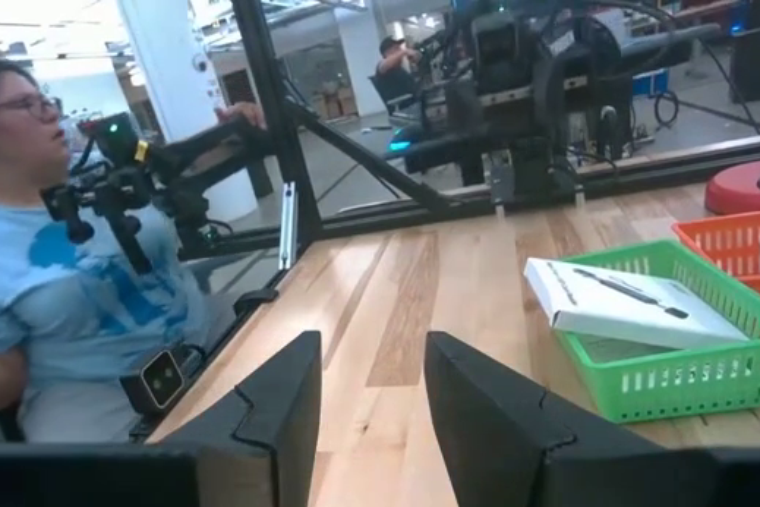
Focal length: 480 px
The gripper's remaining advance to be level with the orange basket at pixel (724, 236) is 28.6 cm.
Measured left/right from the fingertips, the orange basket sits 32.2 cm to the right.
